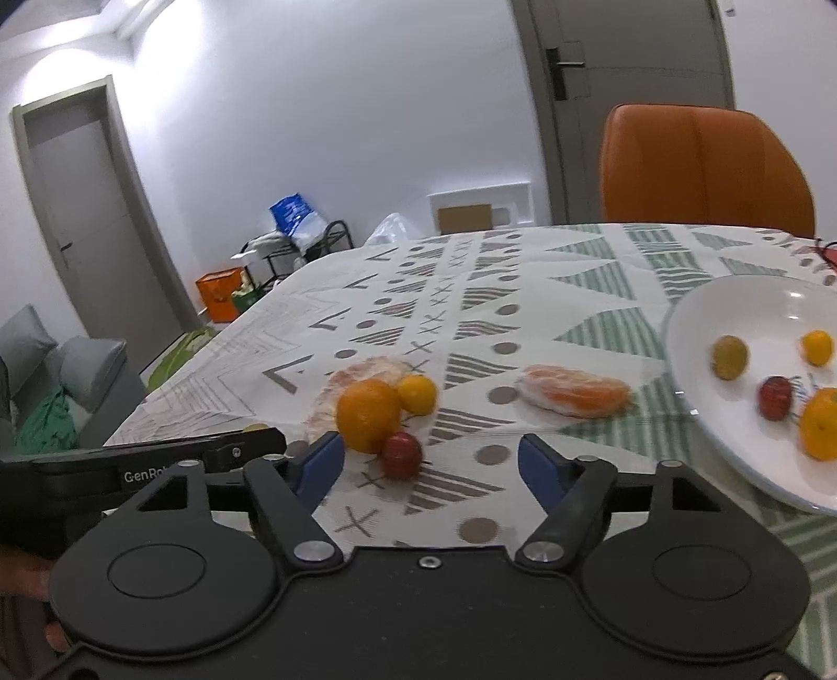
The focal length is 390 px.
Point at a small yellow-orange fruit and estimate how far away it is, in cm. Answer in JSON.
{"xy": [417, 395], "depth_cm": 23.2}
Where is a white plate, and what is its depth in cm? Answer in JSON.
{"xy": [733, 308], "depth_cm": 20.8}
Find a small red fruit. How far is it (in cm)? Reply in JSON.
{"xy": [401, 453], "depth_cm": 19.4}
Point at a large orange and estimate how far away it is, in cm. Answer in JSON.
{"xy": [369, 414], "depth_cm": 20.7}
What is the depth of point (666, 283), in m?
0.292
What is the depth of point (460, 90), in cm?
137.7
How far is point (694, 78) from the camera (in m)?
1.009
